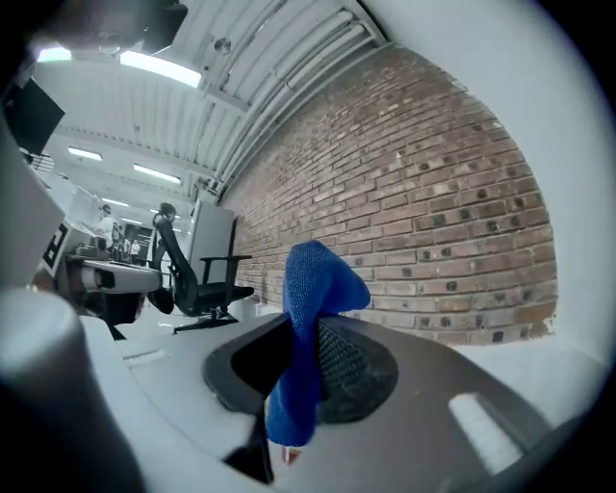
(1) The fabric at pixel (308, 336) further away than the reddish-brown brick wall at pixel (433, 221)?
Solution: no
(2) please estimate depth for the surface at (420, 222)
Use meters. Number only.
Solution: 0.452
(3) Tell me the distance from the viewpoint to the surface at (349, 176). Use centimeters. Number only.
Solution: 71.4
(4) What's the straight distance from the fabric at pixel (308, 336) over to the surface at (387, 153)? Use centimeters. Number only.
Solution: 78.4
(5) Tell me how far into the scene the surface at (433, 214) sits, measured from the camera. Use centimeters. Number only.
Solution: 41.9
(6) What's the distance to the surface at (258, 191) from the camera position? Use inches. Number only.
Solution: 62.3
